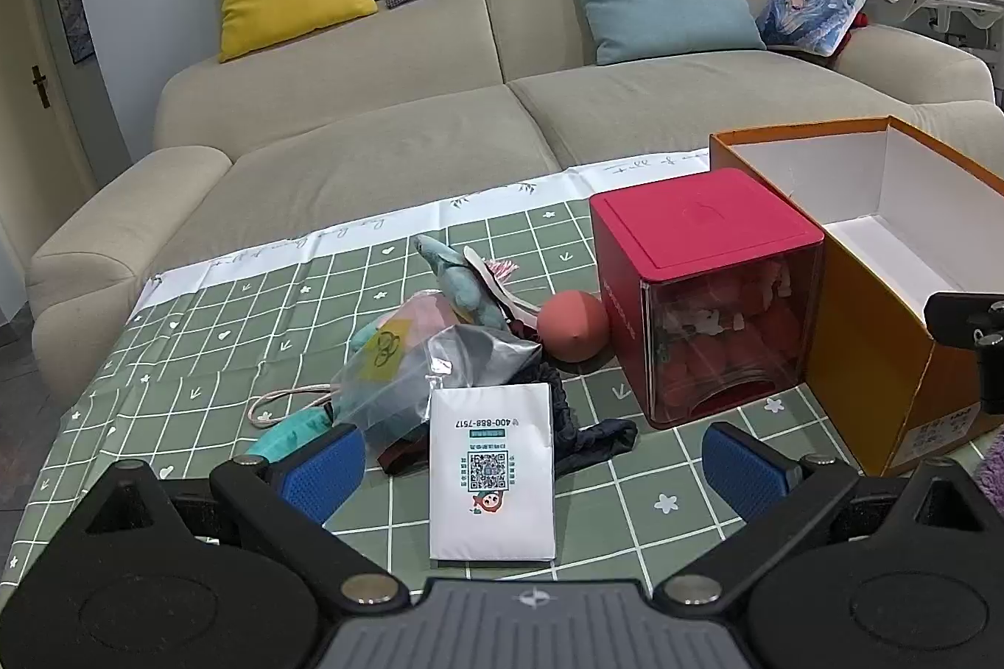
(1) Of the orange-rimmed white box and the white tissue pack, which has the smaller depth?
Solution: The white tissue pack
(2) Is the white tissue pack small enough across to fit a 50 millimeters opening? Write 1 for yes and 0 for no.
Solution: 0
